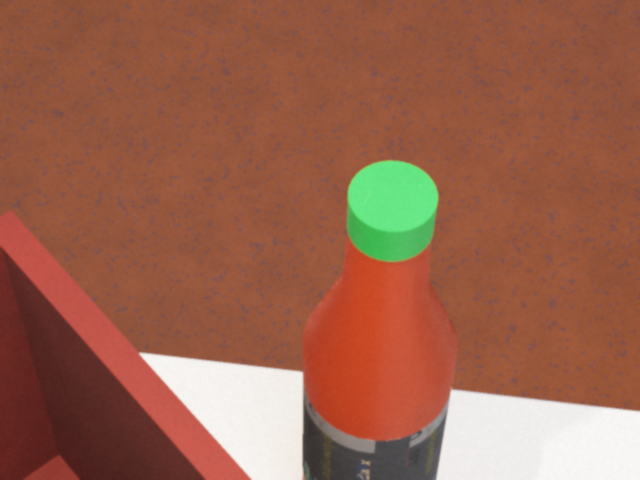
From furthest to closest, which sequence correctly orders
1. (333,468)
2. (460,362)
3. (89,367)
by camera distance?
1. (460,362)
2. (333,468)
3. (89,367)

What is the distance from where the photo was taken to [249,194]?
6.303ft

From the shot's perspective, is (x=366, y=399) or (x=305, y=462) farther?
(x=305, y=462)

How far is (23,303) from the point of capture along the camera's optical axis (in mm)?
577

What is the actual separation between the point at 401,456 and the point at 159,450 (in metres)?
0.11

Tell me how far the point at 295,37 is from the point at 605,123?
1.480 feet

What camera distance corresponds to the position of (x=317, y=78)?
2.04 m

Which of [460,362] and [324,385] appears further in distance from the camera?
[460,362]

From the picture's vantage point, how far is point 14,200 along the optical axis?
1.91 metres

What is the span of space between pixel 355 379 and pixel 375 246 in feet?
0.23

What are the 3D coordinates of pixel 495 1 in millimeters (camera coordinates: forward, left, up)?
(2136, -255, 346)

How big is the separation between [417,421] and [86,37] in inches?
63.08

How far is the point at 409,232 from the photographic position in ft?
1.60

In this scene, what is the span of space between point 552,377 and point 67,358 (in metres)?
1.26

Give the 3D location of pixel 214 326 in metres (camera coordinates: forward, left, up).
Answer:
(1.800, 0.129, -0.106)

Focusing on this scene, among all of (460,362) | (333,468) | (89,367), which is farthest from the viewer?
(460,362)

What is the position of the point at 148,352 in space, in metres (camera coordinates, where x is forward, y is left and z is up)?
(1.777, 0.207, -0.136)

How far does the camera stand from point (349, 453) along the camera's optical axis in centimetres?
58.3

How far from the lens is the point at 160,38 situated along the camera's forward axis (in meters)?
2.08

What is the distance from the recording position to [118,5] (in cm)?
212.1

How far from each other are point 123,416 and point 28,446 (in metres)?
0.14

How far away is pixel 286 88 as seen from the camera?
2031 millimetres

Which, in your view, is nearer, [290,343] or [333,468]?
[333,468]
